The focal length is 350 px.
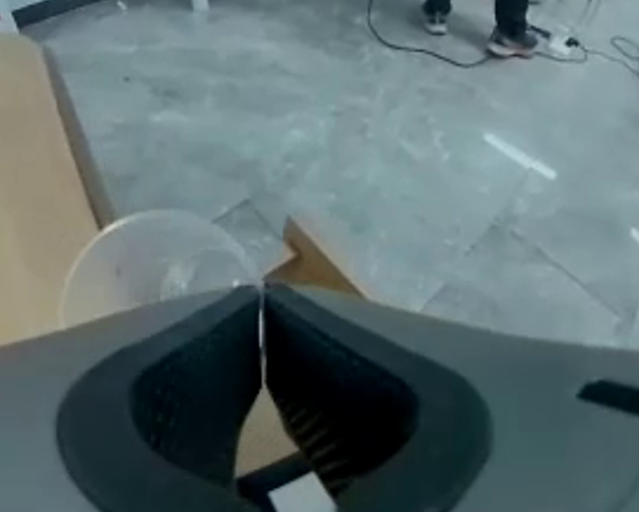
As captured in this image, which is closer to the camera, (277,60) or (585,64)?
(277,60)

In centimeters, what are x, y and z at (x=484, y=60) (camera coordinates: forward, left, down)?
(114.6, -64.7, -67.1)

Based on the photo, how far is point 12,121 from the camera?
0.223 m

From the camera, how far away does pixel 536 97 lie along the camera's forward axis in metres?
1.064

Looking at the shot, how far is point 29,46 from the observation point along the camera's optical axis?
27.6cm

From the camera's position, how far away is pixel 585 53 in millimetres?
1281

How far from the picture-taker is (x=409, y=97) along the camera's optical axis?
0.986m

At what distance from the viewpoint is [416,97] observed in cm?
98.9

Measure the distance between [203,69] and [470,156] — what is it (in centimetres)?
82.5

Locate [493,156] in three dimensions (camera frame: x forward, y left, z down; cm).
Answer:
(90.0, -47.1, -23.4)

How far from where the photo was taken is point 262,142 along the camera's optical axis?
0.833 m

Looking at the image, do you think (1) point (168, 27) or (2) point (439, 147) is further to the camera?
(1) point (168, 27)

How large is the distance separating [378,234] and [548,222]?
0.429m

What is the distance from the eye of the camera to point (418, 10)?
1.304 metres

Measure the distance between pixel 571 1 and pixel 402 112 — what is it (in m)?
2.055

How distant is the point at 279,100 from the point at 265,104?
46mm

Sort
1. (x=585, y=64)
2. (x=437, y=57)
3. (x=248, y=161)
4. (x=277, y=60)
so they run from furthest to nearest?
1. (x=585, y=64)
2. (x=437, y=57)
3. (x=277, y=60)
4. (x=248, y=161)

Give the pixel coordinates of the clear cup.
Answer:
(152, 263)
